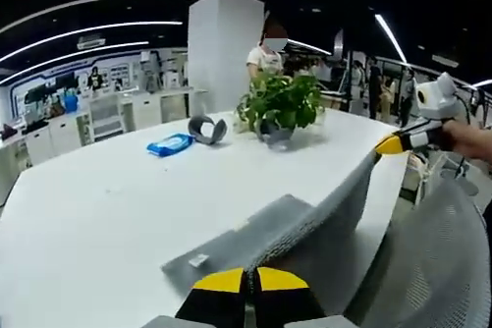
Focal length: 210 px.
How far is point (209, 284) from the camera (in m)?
0.085
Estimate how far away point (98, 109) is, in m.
1.964
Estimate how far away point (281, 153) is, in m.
0.768
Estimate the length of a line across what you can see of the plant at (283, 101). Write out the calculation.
Physical span ≈ 37.4 cm
Edges: (238, 103), (320, 101)
Apparent span = √((320 − 238)² + (103 − 101)²) = 82 px
